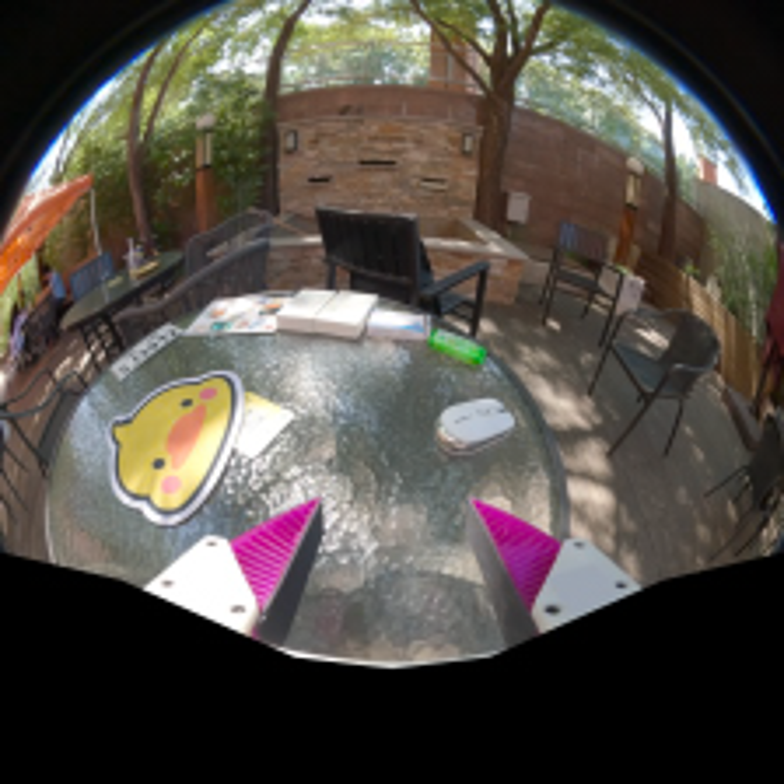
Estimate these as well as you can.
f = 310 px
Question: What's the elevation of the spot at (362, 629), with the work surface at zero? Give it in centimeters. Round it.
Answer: 0

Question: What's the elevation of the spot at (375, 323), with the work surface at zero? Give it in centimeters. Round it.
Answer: 2

